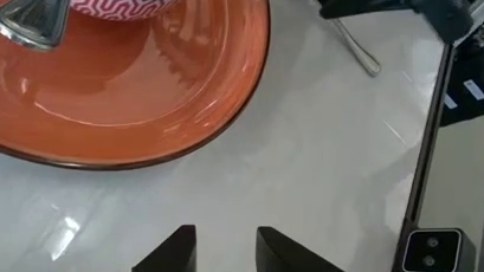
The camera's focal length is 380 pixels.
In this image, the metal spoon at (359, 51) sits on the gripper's right.
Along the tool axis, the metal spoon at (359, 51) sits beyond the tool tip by 31.1 cm.
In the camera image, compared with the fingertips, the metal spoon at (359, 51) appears higher.
